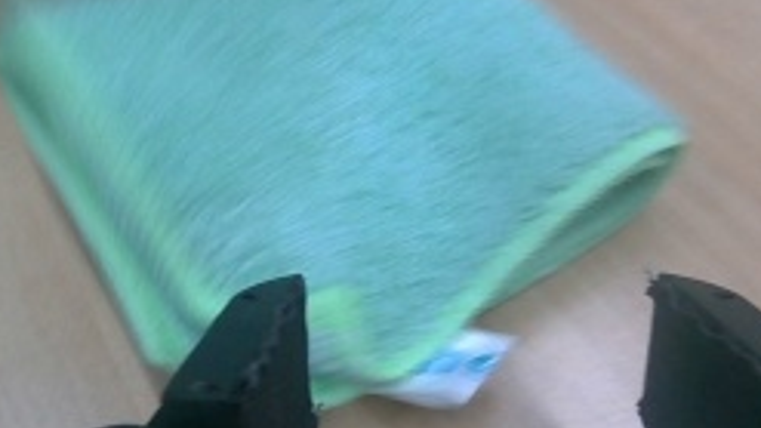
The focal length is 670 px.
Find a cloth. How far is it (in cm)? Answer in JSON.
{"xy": [340, 149], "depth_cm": 16.2}
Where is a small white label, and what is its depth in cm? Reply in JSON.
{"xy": [457, 371], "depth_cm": 14.1}
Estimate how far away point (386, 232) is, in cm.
15.1
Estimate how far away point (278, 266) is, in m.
0.148
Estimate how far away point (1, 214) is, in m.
0.187
